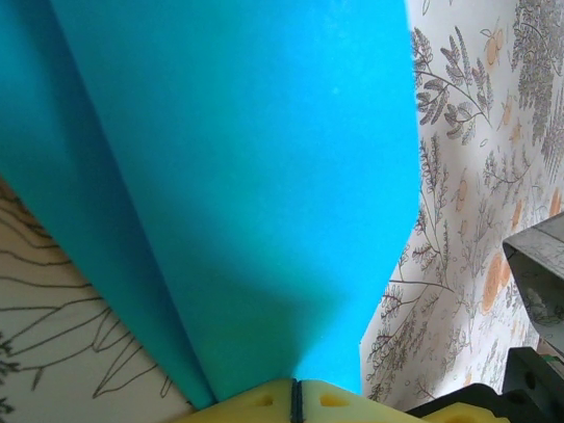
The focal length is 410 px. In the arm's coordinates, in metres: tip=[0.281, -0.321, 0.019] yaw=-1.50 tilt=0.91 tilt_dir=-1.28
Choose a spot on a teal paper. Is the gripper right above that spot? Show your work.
Teal paper: at (233, 177)
Spot straight below the gripper: (277, 389)
Error right in the image ≈ -0.015 m
Error up in the image ≈ 0.052 m
Image right, in the arm's axes = (cos(yaw), sin(yaw)) = (cos(-1.50), sin(-1.50)) = (0.071, -0.997)
Image up, in the arm's axes = (-sin(yaw), cos(yaw)) = (0.997, 0.071)
Move = error right × image right + error up × image up = -0.015 × (0.071, -0.997) + 0.052 × (0.997, 0.071) = (0.051, 0.019) m
New position = tip + move = (0.281, -0.321) + (0.051, 0.019) = (0.332, -0.302) m
Distance to move = √(0.051² + 0.019²) = 0.054 m
Lined up (within 0.02 m)? 0.054 ≥ 0.02, so no
